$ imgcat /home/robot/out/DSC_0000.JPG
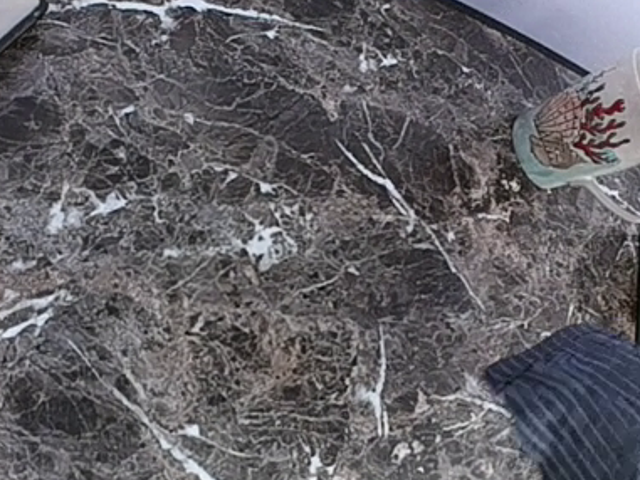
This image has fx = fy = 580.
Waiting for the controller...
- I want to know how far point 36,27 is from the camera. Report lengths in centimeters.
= 27.7
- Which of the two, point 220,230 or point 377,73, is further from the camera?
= point 377,73
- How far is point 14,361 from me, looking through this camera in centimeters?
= 23.7
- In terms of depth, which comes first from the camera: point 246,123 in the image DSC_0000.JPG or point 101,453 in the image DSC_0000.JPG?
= point 101,453 in the image DSC_0000.JPG
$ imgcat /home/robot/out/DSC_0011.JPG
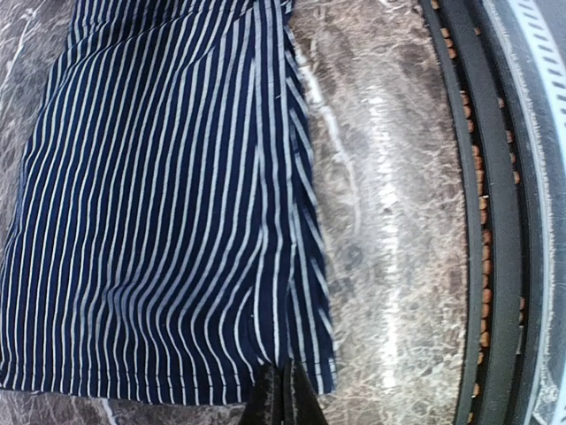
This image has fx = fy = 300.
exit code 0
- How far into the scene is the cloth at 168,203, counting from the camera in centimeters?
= 13.8
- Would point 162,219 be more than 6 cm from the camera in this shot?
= Yes
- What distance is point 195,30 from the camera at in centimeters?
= 14.9
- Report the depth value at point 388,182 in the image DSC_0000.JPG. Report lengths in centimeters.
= 39.8
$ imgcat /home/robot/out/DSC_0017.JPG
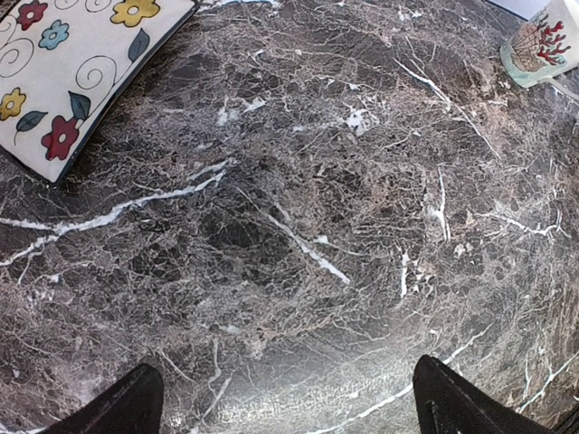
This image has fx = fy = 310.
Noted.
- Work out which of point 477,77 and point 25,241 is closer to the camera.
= point 25,241
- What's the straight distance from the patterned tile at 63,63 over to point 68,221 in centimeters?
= 14.6
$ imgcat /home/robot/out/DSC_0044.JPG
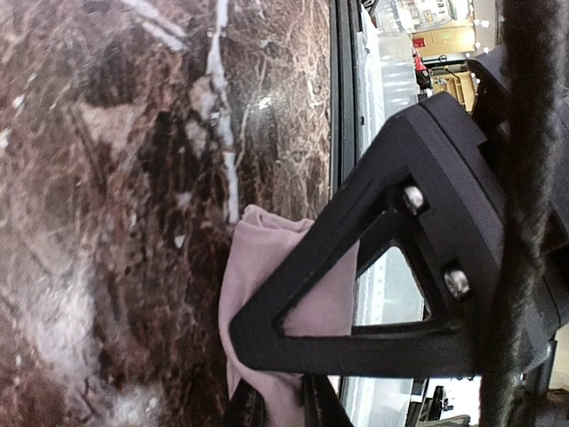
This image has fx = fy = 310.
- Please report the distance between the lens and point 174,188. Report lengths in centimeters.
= 8.1
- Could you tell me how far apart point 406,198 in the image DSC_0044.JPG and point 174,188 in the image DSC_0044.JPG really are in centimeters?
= 6.0
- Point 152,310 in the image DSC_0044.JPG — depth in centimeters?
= 7.3
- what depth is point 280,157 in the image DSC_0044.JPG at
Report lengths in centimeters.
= 12.7
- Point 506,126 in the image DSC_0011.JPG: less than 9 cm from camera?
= No
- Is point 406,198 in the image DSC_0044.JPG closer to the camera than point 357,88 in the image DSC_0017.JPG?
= Yes
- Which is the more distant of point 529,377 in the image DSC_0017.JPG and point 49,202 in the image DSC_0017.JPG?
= point 529,377 in the image DSC_0017.JPG
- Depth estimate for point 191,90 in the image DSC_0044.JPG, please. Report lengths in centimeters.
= 8.6
